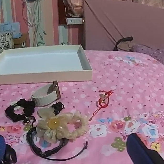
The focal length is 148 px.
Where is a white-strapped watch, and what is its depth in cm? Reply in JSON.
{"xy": [44, 97], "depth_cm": 31.5}
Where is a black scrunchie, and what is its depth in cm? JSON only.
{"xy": [19, 109], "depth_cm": 32.2}
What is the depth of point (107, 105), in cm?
32.2
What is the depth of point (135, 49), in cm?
109.0
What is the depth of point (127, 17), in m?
1.211
